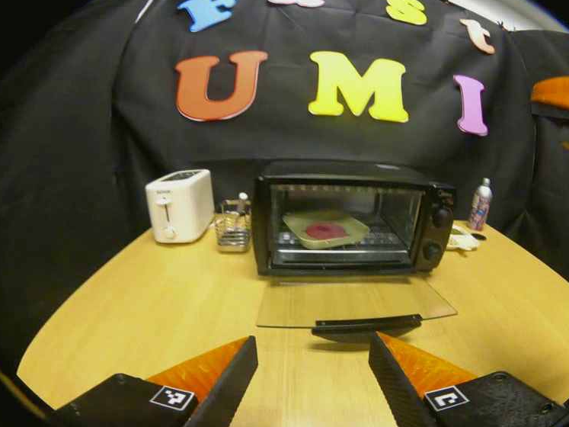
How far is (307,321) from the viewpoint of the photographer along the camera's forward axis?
29.2 cm

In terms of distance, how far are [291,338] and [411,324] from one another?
0.482 ft

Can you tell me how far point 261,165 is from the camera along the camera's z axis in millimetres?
714

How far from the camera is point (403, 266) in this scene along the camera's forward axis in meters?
0.374

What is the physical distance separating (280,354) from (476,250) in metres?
0.522

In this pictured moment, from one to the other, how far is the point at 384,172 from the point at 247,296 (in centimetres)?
32.4

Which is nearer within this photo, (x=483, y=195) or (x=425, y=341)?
(x=425, y=341)

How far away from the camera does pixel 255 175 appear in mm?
724

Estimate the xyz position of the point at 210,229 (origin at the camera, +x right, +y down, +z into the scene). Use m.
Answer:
(-0.194, 0.042, 0.615)

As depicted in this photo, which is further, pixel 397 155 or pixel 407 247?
pixel 397 155

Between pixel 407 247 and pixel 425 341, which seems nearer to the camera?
pixel 425 341

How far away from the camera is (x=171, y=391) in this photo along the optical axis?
0.202 ft

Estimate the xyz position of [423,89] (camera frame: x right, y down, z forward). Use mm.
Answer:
(440, -496, 626)

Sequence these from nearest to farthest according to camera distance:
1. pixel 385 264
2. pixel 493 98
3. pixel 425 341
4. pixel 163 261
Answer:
pixel 425 341 → pixel 385 264 → pixel 163 261 → pixel 493 98

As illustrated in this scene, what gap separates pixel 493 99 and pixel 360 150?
63.6 centimetres

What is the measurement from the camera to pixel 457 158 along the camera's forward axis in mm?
670

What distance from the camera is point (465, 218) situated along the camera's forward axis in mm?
736

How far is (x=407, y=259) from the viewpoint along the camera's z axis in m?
0.374

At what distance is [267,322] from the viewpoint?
0.294 metres

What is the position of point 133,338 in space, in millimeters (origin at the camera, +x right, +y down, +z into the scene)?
(-218, 182, 247)

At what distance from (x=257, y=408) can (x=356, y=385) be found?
107mm

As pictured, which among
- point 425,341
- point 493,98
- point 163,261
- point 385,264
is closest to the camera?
point 425,341

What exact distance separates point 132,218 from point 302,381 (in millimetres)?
841
